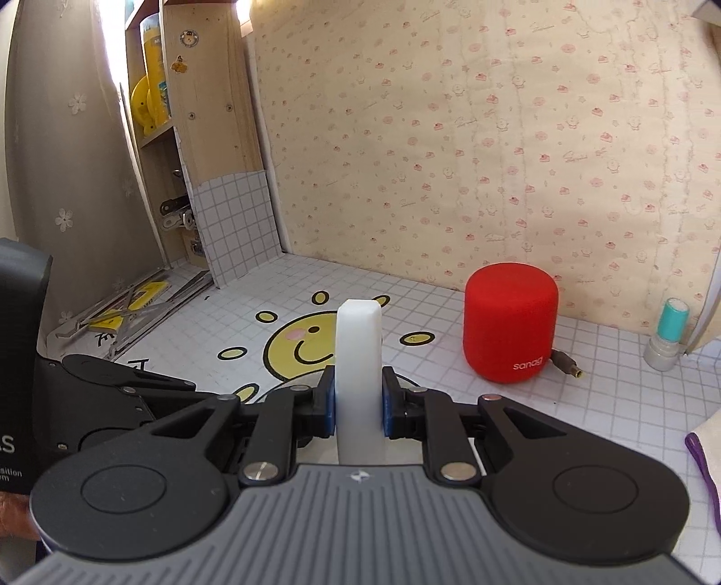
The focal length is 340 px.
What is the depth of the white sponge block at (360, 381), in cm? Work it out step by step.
Actual size: about 1.5 cm
Edge pixels: (334, 383), (381, 381)
Apparent size = sqrt((381 - 334)^2 + (383 - 381)^2) = 47 px
Distance from the camera = focal length * actual size / apparent size = 340 * 1.5 / 47 = 10.9 cm
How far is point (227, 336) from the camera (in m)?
0.370
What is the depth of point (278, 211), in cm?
53.9
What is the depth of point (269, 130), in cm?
45.3
